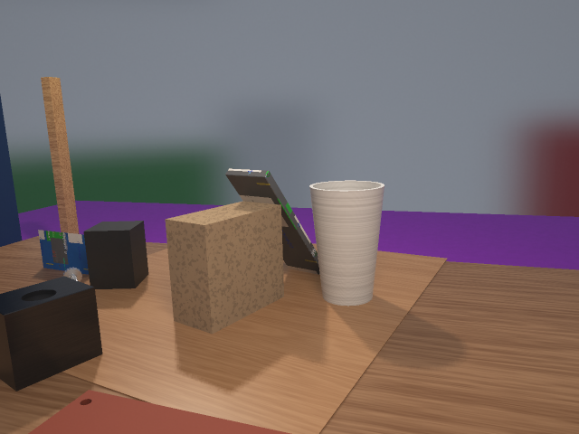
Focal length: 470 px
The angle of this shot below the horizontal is 12 degrees.
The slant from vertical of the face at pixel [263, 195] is 39 degrees.
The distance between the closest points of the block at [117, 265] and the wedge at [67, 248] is 2.6 centimetres.
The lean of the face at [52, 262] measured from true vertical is 0 degrees.
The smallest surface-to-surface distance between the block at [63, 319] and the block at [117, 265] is 11.8 centimetres.
